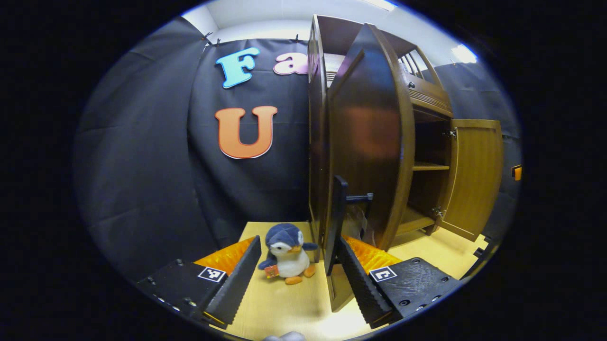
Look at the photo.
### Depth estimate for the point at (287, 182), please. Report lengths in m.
Approximately 0.728 m.

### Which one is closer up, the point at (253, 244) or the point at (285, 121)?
The point at (253, 244).

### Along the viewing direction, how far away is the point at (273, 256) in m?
Approximately 0.334 m.

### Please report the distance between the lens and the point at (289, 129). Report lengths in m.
Approximately 0.688 m.

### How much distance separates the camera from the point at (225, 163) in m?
Approximately 0.653 m.

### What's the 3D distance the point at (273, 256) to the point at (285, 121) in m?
Approximately 0.630 m.

